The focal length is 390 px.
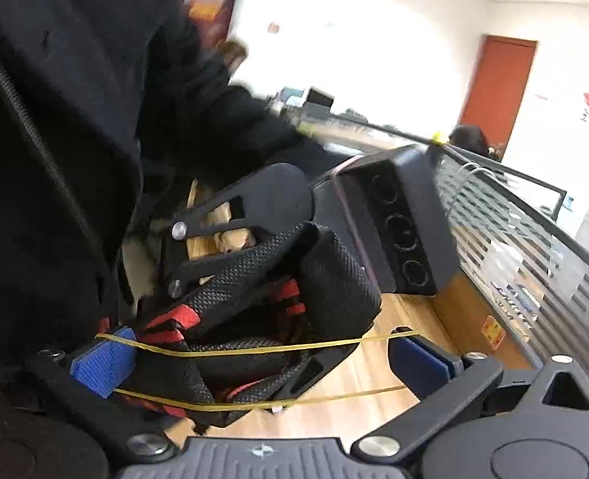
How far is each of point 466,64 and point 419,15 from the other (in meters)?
0.808

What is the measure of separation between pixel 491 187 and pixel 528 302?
329mm

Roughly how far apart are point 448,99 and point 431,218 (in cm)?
483.4

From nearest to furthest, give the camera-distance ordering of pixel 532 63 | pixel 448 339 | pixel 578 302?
1. pixel 578 302
2. pixel 448 339
3. pixel 532 63

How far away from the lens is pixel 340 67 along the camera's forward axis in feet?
13.841

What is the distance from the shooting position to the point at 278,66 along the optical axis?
421.6cm

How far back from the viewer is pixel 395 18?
3948mm

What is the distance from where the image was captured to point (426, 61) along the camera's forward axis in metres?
4.155

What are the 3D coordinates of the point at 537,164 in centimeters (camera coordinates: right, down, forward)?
(225.2, -67.7, 313.4)

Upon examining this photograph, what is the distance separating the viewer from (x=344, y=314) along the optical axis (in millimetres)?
141

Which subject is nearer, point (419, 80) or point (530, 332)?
point (530, 332)

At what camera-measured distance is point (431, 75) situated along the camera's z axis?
13.884ft

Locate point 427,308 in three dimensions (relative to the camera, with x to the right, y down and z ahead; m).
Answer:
(0.359, 0.183, 1.016)

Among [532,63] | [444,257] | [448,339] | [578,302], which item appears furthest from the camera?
[532,63]

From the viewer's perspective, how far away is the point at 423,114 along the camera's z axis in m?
4.435

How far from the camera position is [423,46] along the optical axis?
160.71 inches

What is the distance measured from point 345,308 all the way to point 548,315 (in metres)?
0.784

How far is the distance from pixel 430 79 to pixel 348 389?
445.9cm

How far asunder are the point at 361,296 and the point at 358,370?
59.0 centimetres

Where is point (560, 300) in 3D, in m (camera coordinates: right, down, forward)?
(0.553, 0.126, 0.685)

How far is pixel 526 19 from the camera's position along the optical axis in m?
3.226

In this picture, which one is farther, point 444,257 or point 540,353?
point 540,353
